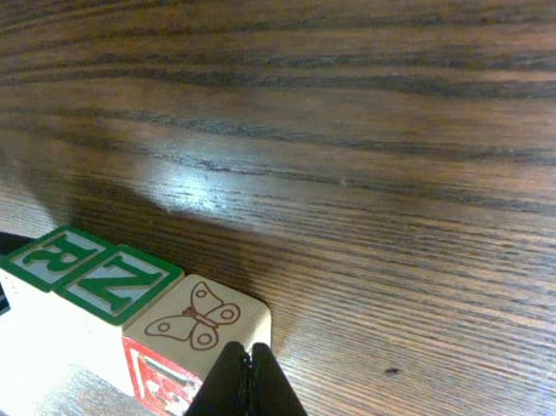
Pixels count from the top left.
the butterfly block @ column 205, row 315 L-R distance from jaws: 1.1 centimeters to the left
TCP to the butterfly block @ column 205, row 315 along tool axis: 1.7 centimeters
